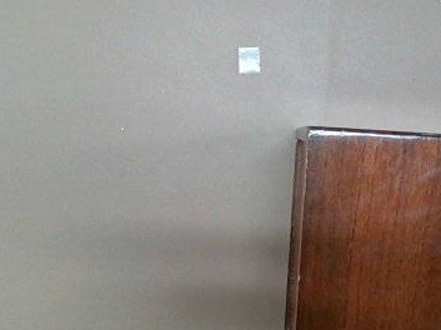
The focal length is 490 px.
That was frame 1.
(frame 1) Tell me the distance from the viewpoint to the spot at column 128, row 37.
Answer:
572 millimeters
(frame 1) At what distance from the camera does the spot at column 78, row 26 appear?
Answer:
577 millimeters
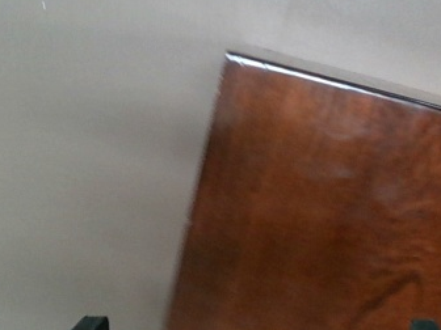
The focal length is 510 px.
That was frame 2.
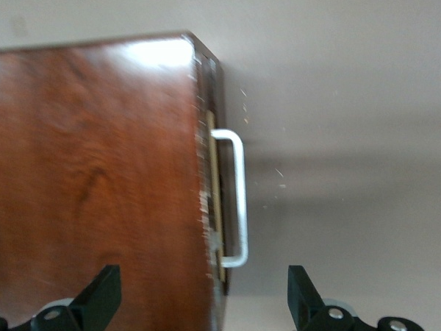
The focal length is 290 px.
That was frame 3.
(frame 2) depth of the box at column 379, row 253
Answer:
333 millimeters
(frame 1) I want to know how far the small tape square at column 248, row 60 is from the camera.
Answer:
559 millimeters
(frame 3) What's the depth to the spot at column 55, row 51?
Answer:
252 millimeters
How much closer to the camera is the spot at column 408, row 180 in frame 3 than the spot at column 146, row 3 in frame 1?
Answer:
114 millimeters
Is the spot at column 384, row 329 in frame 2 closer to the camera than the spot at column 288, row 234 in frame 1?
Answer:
Yes
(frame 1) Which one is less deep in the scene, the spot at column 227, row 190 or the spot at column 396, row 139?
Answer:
The spot at column 396, row 139
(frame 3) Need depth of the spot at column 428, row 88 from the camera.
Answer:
419 millimeters
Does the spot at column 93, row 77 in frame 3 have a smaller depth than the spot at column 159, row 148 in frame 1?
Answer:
Yes
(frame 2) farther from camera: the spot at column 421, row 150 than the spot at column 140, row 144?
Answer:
No
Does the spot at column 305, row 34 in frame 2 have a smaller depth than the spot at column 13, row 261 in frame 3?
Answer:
No
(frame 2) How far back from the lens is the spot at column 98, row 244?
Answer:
581 millimeters
